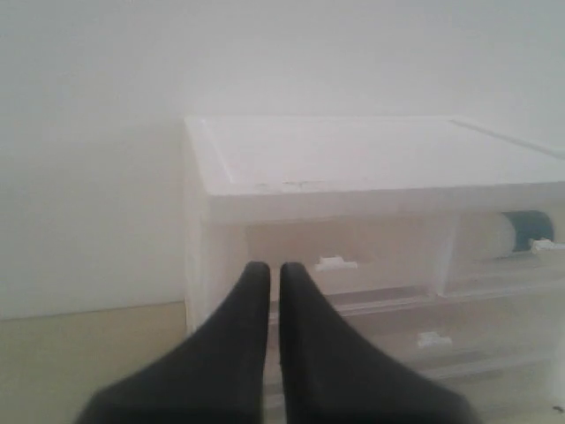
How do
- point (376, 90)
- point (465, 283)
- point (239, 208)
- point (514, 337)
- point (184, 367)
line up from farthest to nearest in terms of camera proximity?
point (376, 90), point (514, 337), point (465, 283), point (239, 208), point (184, 367)

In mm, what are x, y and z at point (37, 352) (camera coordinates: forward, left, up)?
(479, 265, -174)

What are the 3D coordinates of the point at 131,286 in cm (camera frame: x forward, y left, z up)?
(52.7, 18.0, -11.4)

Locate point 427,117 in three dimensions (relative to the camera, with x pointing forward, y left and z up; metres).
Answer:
(0.542, -0.182, 0.092)

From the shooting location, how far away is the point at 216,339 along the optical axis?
2.97 inches

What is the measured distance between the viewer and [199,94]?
0.463 meters

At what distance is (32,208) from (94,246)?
0.246 feet

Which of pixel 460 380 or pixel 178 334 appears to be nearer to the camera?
pixel 460 380

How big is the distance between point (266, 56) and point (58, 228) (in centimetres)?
29.3

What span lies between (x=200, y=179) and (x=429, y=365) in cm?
25.8

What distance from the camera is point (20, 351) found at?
480mm

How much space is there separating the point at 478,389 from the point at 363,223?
0.232 metres

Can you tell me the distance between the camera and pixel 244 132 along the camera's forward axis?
43.4 cm

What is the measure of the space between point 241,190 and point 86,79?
25.7 cm

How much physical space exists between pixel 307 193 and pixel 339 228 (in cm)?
5.1

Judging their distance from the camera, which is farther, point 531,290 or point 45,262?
point 45,262

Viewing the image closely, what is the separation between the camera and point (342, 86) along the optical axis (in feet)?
1.640

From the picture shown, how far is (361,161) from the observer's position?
0.359m

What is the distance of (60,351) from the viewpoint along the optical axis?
0.482 metres

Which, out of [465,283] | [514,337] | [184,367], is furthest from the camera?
[514,337]

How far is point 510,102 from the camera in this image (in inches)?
22.07

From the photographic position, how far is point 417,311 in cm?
35.5

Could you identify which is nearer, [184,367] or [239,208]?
[184,367]
